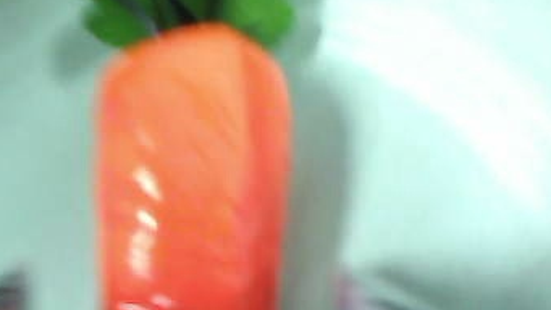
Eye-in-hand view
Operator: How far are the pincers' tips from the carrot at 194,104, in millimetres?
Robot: 34mm, roughly.
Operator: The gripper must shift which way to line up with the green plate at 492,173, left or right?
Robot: I'm going with right.
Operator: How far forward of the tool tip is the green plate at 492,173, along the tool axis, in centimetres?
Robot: Approx. 2.0cm.
